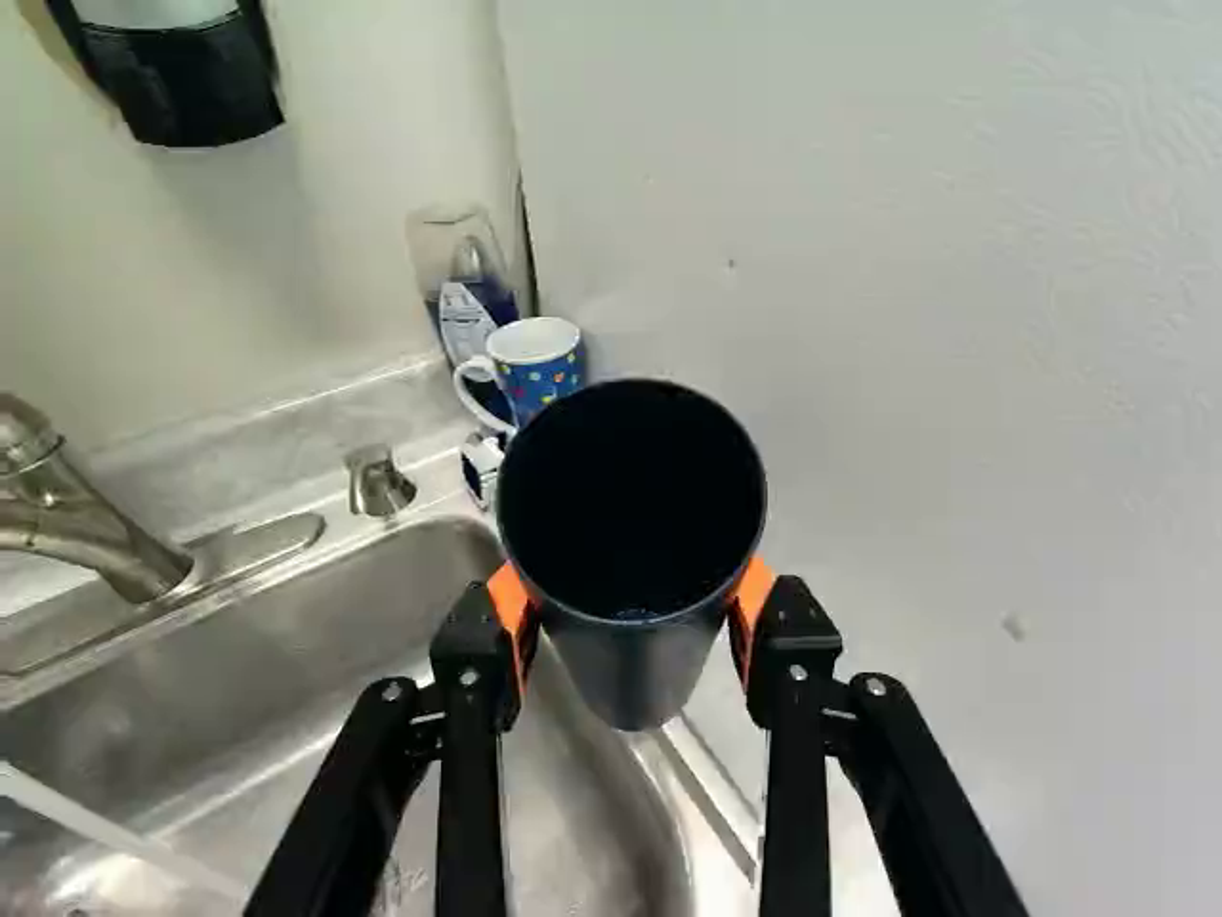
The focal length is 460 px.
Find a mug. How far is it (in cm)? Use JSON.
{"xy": [537, 365], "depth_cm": 40.6}
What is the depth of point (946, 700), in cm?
24.1
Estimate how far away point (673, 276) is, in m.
0.298
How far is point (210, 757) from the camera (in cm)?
44.3
